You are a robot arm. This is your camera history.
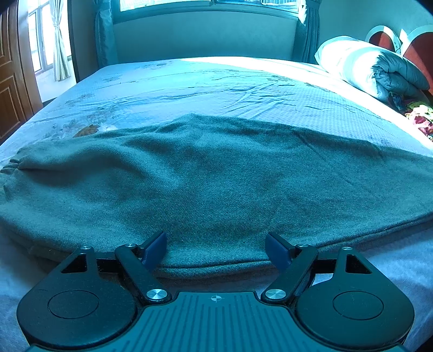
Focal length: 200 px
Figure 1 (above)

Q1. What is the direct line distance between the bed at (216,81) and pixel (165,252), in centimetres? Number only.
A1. 53.0

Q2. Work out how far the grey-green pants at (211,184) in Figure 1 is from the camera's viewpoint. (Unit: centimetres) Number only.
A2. 20.0

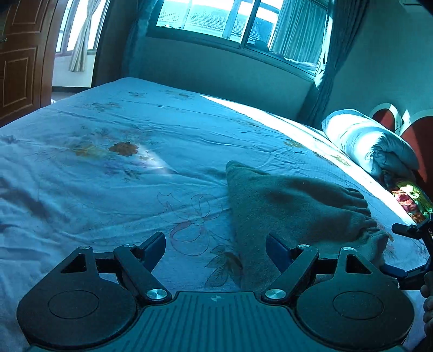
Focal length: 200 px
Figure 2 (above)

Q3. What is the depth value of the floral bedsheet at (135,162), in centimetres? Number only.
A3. 34.0

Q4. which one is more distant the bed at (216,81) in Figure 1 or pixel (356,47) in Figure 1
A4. pixel (356,47) in Figure 1

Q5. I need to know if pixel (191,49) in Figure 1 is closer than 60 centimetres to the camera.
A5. no

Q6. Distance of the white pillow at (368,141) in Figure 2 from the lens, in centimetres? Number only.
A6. 76.1

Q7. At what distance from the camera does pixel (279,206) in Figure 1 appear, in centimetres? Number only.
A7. 18.3

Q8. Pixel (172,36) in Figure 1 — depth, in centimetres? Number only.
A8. 124.4

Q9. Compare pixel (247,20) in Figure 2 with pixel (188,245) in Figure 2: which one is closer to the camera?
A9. pixel (188,245) in Figure 2

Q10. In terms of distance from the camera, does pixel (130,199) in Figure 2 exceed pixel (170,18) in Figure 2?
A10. no

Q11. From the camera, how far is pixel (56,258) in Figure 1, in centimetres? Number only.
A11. 12.9

